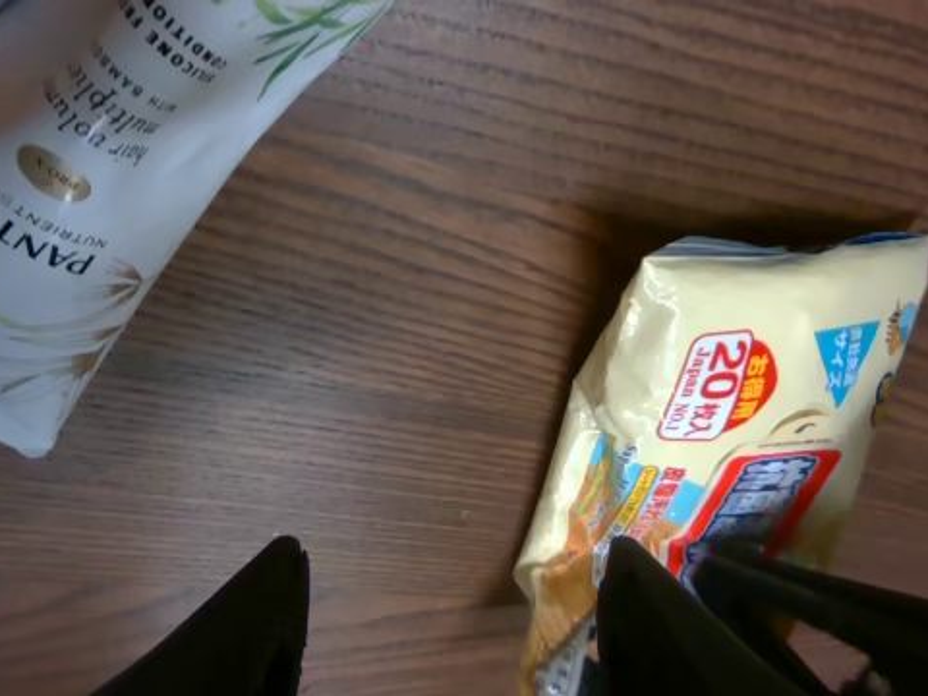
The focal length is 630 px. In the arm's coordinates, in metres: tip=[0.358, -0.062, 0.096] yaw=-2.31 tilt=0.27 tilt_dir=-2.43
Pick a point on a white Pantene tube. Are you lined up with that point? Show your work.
White Pantene tube: pixel (24, 186)
Spot straight below the gripper: (349, 299)
Gap right in the picture ≈ -0.062 m
Gap up in the picture ≈ 0.046 m
Picture right, in the arm's axes = (cos(yaw), sin(yaw)) = (cos(-2.31), sin(-2.31)) = (-0.674, -0.739)
Picture up, in the arm's axes = (-sin(yaw), cos(yaw)) = (0.739, -0.674)
Move = gap right · picture right + gap up · picture up = -0.062 · (-0.674, -0.739) + 0.046 · (0.739, -0.674) = (0.076, 0.015) m
Goal = tip + move = (0.358, -0.062) + (0.076, 0.015) = (0.434, -0.047) m
Distance to move = √(0.076² + 0.015²) = 0.077 m
Lined up (within 0.02 m)? 0.077 ≥ 0.02, so no
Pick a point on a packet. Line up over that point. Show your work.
Packet: pixel (737, 376)
Spot straight below the gripper: (349, 299)
Gap right in the picture ≈ 0.114 m
Gap up in the picture ≈ -0.023 m
Picture right, in the arm's axes = (cos(yaw), sin(yaw)) = (cos(-2.31), sin(-2.31)) = (-0.674, -0.739)
Picture up, in the arm's axes = (-sin(yaw), cos(yaw)) = (0.739, -0.674)
Move = gap right · picture right + gap up · picture up = 0.114 · (-0.674, -0.739) + (-0.023) · (0.739, -0.674) = (-0.094, -0.069) m
Goal = tip + move = (0.358, -0.062) + (-0.094, -0.069) = (0.264, -0.131) m
Distance to move = √((-0.094)² + (-0.069)²) = 0.117 m
Lined up before moving (within 0.02 m)? 0.117 ≥ 0.02, so no
